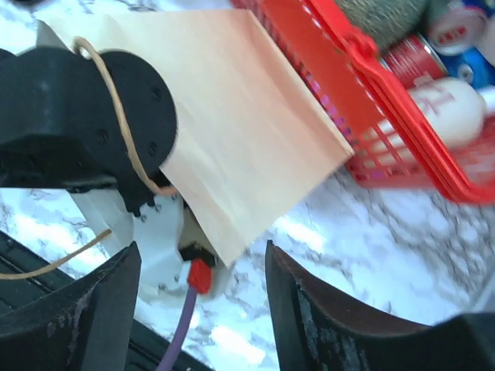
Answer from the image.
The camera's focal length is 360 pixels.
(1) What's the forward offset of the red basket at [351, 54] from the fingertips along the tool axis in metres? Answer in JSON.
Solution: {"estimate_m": 0.169}
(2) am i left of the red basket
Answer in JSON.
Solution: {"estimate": true}
